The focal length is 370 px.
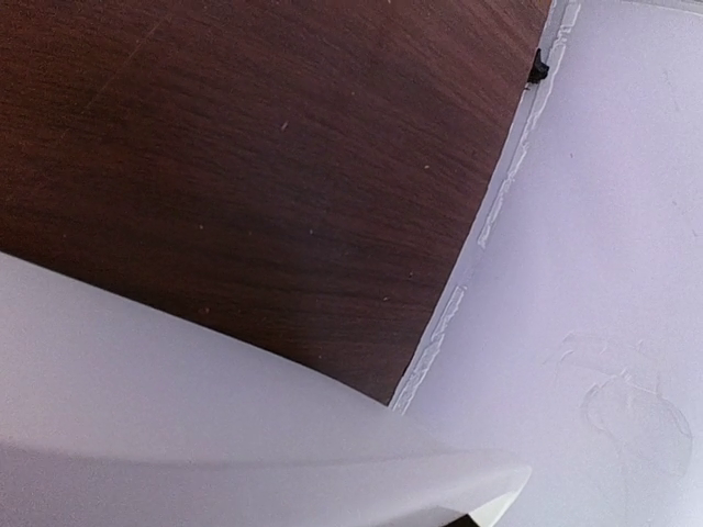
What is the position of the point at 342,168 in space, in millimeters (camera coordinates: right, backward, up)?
(-5, -107, 27)

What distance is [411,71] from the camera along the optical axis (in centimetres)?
10.7

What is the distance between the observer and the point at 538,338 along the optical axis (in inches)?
7.51

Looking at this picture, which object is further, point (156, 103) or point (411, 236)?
point (411, 236)

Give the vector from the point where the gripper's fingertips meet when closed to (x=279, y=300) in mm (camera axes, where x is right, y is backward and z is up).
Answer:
(-26, -21, 43)

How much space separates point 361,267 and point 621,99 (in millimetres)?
180

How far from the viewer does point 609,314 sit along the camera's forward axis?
0.536 feet

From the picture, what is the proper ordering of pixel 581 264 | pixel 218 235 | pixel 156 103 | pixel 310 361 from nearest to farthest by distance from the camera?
pixel 156 103 → pixel 218 235 → pixel 310 361 → pixel 581 264

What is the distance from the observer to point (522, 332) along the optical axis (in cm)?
19.8

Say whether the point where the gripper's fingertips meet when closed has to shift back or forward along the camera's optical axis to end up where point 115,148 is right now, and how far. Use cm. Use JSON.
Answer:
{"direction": "back", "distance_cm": 2.5}

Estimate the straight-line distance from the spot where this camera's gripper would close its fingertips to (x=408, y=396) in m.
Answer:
0.161

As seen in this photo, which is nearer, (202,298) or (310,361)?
(202,298)

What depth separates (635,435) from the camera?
0.463 ft

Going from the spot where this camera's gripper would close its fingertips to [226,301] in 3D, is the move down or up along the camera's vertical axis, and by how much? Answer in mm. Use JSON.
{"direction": "up", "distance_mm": 43}

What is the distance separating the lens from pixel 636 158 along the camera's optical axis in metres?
0.157

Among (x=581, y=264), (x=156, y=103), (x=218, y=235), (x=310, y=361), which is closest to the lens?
(x=156, y=103)

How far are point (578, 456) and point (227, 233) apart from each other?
20.4 centimetres

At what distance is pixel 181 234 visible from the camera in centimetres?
8.6

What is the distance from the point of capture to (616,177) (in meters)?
0.166

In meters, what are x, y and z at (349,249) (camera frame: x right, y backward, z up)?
(-0.003, -0.122, 0.004)

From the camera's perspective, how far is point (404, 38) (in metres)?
0.100

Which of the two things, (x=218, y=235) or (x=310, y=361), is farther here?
(x=310, y=361)

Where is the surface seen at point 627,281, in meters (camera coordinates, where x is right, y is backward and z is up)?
(0.140, -0.158, -0.011)

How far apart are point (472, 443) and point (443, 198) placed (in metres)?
0.159

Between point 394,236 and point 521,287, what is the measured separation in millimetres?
110

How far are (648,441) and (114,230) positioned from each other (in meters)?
0.237

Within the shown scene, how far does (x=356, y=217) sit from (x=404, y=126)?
3.4 cm
